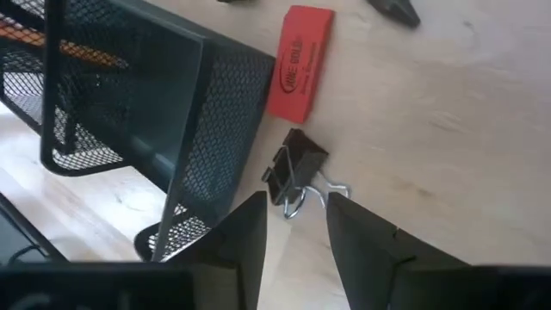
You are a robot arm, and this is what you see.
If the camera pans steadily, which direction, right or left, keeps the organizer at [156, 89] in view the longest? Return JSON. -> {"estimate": "left"}
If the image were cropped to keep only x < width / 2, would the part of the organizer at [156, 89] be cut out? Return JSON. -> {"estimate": "no"}
